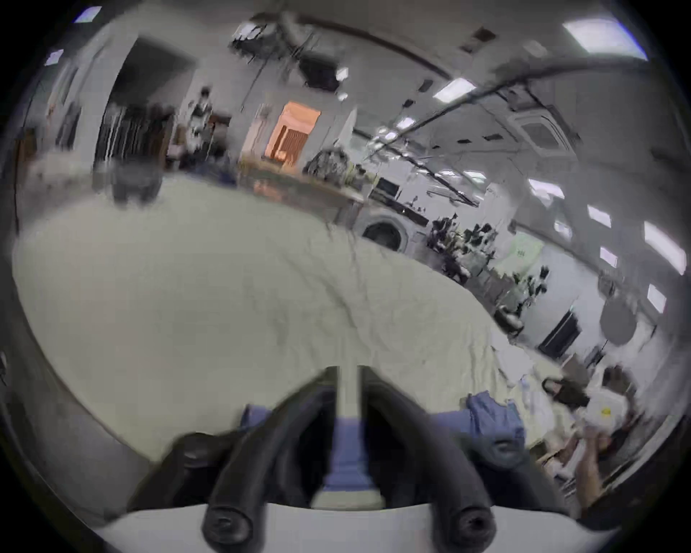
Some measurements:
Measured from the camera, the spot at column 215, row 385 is 0.207 m away.
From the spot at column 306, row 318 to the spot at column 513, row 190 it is 7.933 m.
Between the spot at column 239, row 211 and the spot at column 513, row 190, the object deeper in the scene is the spot at column 513, row 190.
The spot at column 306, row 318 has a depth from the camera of 0.398 m.
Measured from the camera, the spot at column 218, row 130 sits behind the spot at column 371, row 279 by 2.917 m.
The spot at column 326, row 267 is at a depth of 0.611 m.
